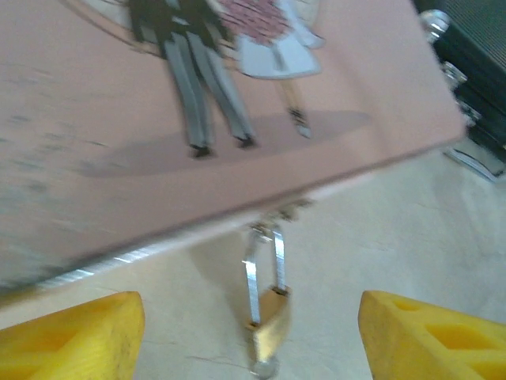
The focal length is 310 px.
Query: Would the padlock at column 269, row 321 remain out ahead of the end effector after it moves 0.061 m forward? (yes/no)
Result: no
Query: How far must the end effector travel sideways and vertically to aim directly at the padlock at column 269, row 321? Give it in m.
Result: right by 0.009, down by 0.042
Query: Forward distance along the approach axis, fingertips to the pink tin at column 197, row 118? Give it in m. Digits only.
Result: 0.018
Query: Give the two-axis move, ignoring depth, that centers the gripper on the pink tin at column 197, row 118. Give it in m.
Result: left by 0.015, up by 0.053
